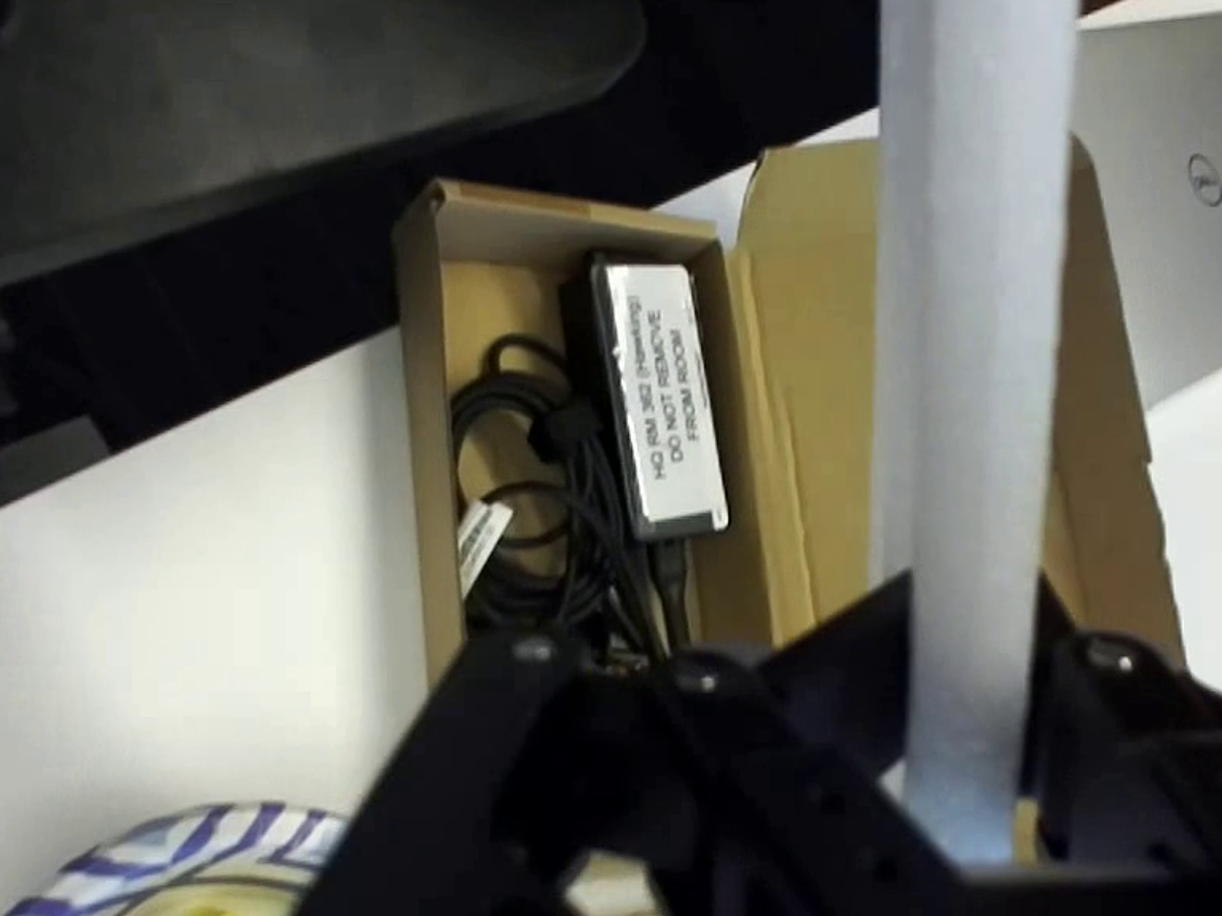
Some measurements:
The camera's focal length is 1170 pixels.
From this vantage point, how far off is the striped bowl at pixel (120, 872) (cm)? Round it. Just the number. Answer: 31
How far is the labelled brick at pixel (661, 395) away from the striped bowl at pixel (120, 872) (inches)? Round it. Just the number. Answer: 9
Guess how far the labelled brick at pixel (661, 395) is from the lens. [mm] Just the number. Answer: 446
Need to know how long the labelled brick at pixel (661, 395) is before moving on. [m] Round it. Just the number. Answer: 0.11
